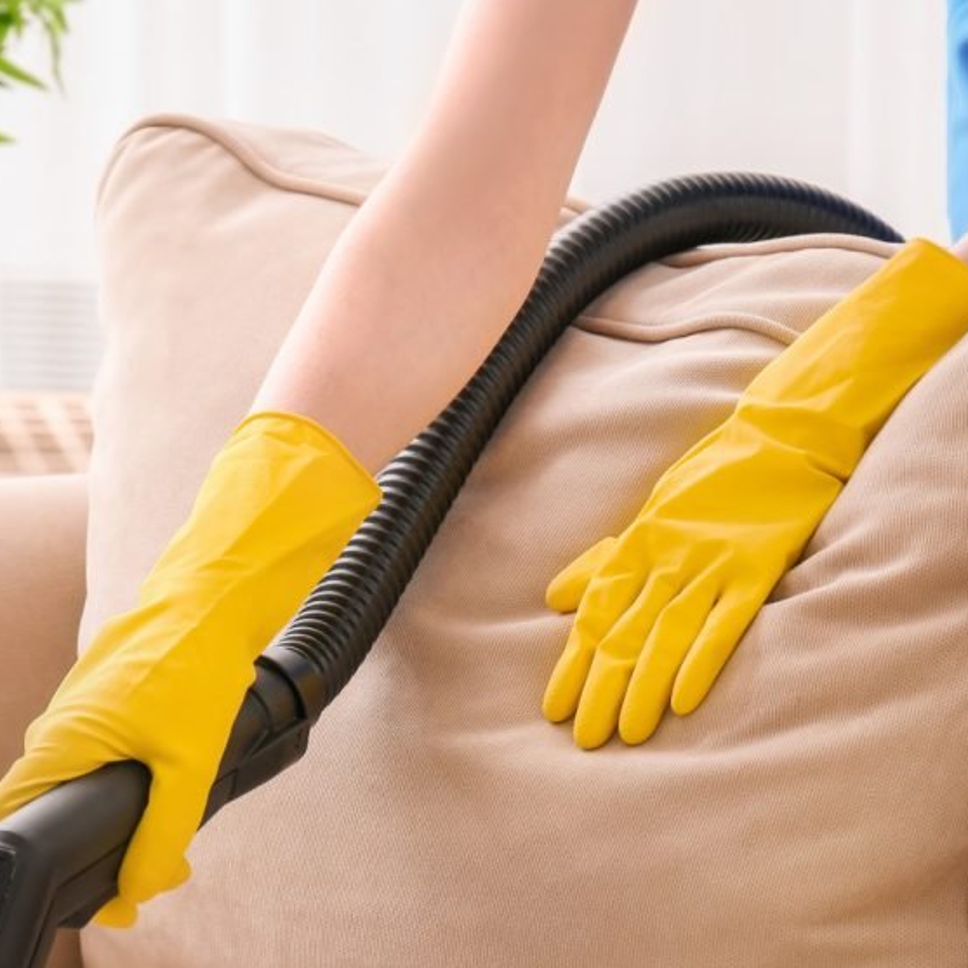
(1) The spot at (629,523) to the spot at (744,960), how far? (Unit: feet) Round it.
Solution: ~1 foot.
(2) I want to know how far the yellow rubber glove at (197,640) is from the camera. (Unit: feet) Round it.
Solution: ~6 feet.
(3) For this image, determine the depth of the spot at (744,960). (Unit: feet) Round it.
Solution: ~6 feet.
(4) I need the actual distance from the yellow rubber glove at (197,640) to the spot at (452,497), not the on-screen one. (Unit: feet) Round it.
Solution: ~1 foot.
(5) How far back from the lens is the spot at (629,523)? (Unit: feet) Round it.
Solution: ~7 feet.
